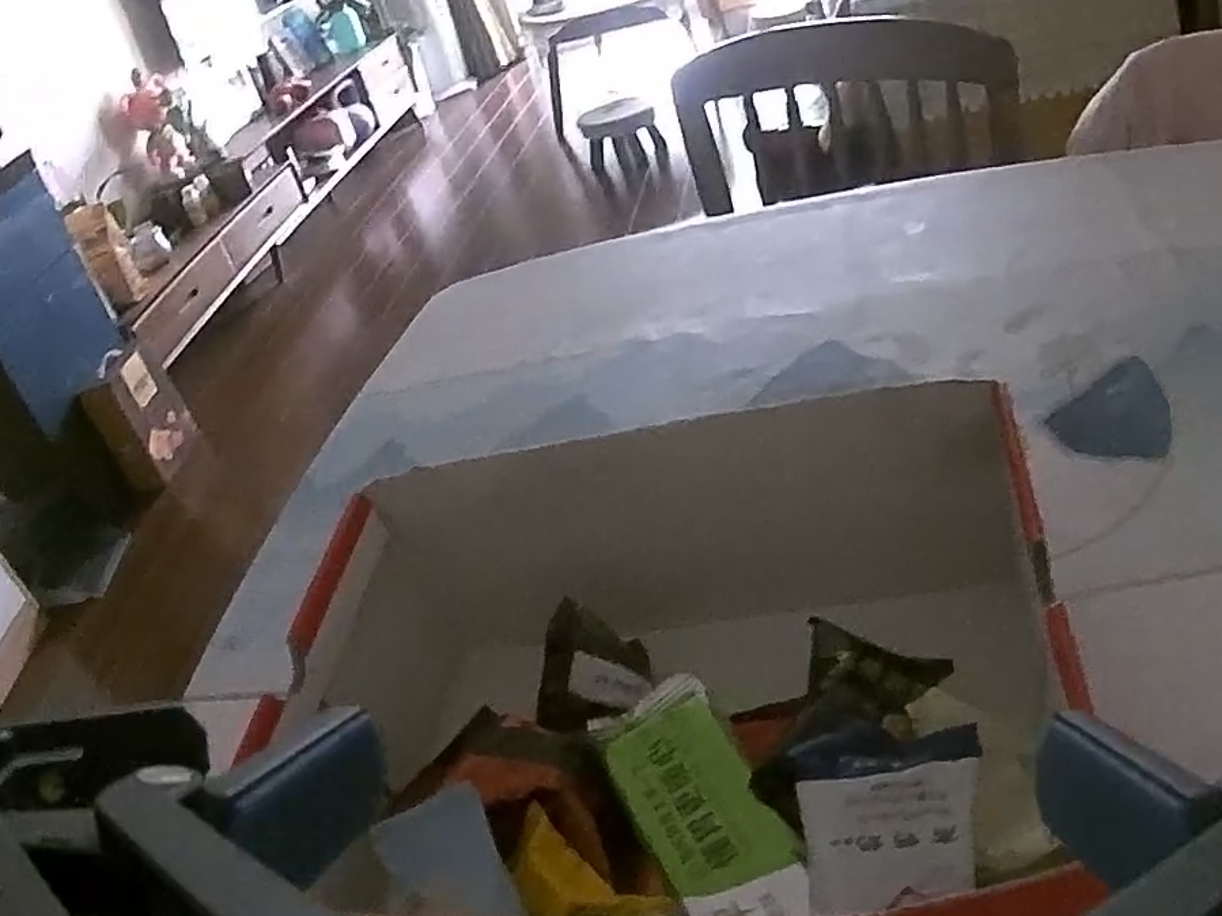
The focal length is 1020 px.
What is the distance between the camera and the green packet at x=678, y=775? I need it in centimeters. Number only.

33.3

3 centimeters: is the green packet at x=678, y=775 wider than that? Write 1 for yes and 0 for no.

1

